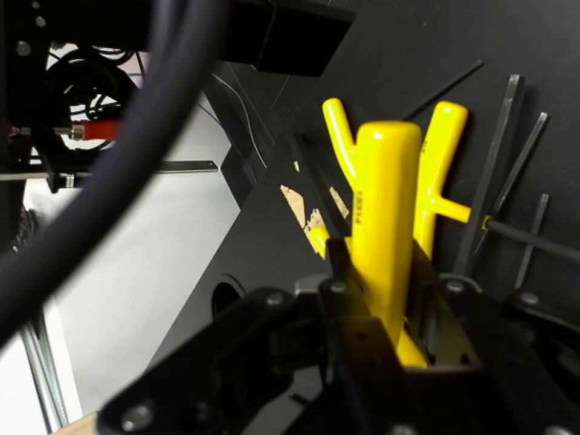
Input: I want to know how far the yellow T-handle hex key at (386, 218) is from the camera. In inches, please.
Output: 5.3 in.
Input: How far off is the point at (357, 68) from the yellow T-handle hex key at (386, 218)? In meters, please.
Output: 0.175 m.
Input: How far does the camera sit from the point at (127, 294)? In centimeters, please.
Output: 129.5 cm.
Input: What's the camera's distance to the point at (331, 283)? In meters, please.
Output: 0.128 m.
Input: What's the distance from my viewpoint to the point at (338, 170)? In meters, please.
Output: 0.305 m.
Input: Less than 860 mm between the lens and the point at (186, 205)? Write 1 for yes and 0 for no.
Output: 0
